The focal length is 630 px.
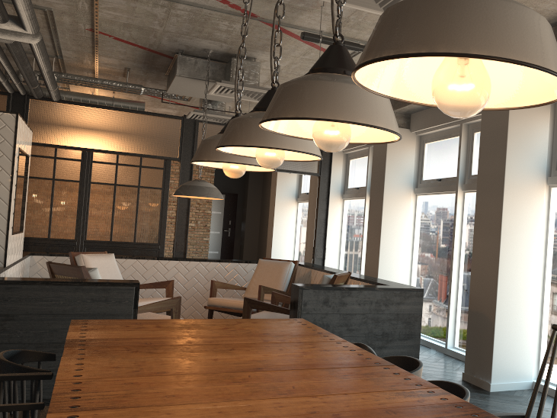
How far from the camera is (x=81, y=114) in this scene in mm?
9127

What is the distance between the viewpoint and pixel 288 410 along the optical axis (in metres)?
1.84

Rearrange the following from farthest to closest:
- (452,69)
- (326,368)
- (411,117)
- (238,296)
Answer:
(238,296) > (411,117) > (326,368) > (452,69)

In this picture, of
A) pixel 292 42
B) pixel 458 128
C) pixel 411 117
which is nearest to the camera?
pixel 292 42

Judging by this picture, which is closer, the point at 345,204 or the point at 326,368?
the point at 326,368

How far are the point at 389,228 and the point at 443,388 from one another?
18.4ft

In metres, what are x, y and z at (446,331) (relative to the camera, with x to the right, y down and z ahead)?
(1.90, 1.41, 7.08)

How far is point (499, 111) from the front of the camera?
5395 mm

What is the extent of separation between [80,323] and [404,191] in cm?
535

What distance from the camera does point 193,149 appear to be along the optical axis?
9.43 m

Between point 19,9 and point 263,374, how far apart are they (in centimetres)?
381

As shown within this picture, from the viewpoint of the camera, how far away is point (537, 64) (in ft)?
2.79

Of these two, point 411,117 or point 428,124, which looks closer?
point 428,124

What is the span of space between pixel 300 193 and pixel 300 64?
642 centimetres

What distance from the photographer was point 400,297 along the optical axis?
18.5 feet

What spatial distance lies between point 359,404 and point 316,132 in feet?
2.74

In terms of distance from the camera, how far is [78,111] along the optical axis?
911 centimetres

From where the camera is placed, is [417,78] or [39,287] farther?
[39,287]

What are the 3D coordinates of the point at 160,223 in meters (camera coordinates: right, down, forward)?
(-1.69, 0.22, 10.35)

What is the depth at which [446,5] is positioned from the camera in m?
0.88

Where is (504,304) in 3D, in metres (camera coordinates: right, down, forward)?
(1.93, 0.83, 5.22)

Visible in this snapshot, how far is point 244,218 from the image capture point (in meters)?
16.3

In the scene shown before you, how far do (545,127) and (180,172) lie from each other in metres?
5.44
